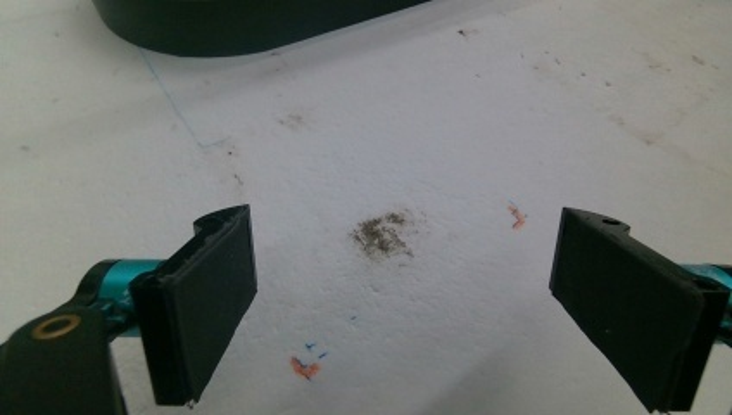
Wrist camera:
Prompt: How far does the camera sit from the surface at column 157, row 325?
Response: About 6.3 cm.

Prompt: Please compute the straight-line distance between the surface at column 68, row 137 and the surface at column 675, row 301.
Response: About 21.4 cm.

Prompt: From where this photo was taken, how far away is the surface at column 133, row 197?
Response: About 14.7 cm.

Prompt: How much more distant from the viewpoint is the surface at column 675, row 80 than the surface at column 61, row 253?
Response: About 8.5 cm.

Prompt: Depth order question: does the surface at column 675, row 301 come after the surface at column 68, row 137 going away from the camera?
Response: No.

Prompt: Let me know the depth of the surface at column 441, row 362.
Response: About 11.9 cm.

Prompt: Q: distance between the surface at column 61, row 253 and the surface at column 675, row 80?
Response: About 31.4 cm.

